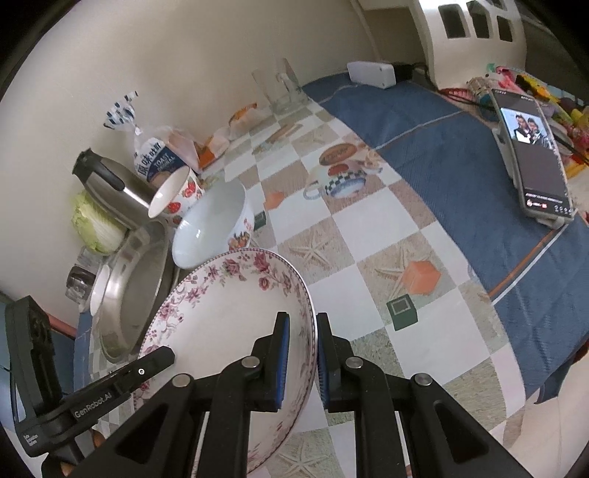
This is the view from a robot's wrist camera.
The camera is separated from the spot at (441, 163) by 19.7 centimeters.
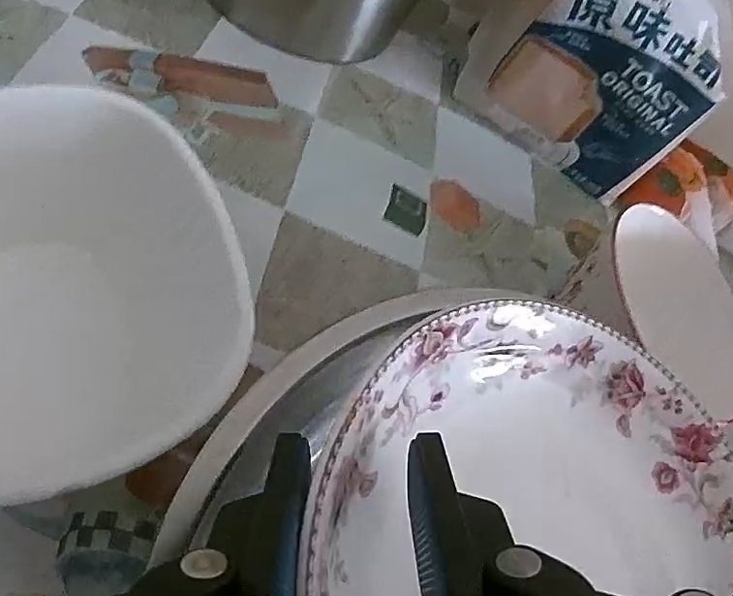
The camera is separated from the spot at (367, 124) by 29.5 centimeters.
